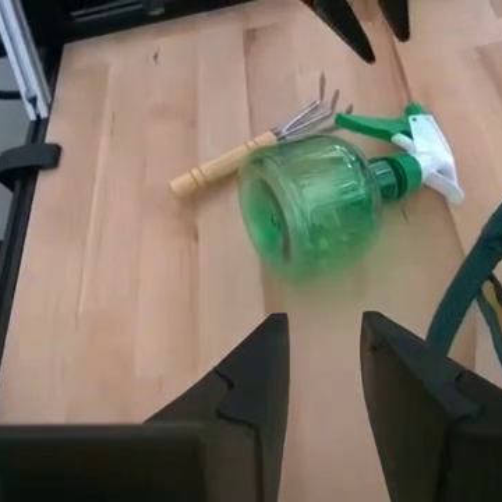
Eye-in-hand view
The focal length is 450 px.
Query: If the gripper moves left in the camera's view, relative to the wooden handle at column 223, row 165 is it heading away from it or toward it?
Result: Toward it
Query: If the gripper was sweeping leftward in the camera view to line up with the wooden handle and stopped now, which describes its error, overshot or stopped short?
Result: Stopped short
